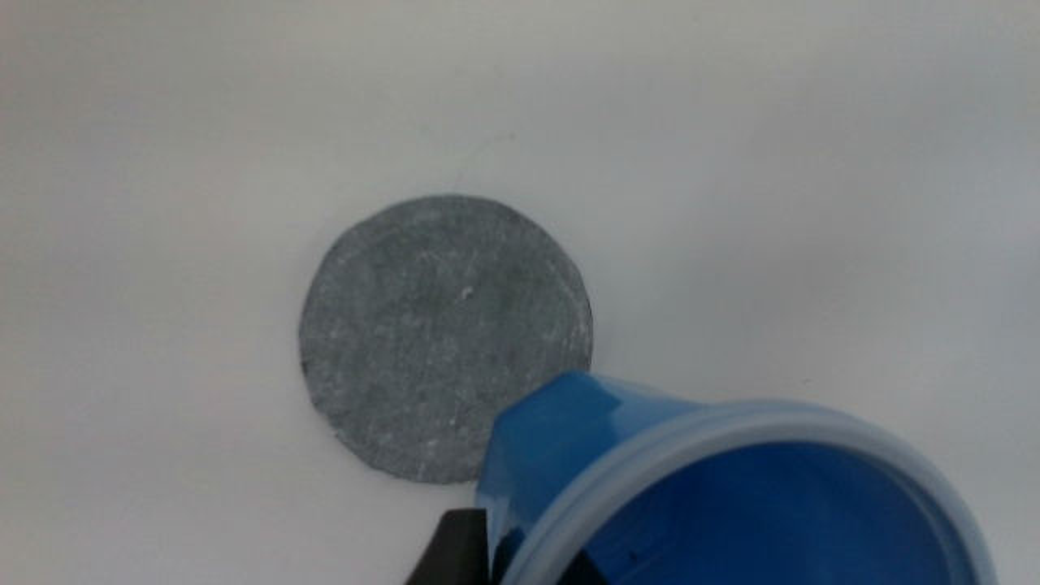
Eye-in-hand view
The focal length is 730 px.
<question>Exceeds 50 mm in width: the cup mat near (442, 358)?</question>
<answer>Yes</answer>
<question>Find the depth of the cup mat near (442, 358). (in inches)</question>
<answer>8.6 in</answer>
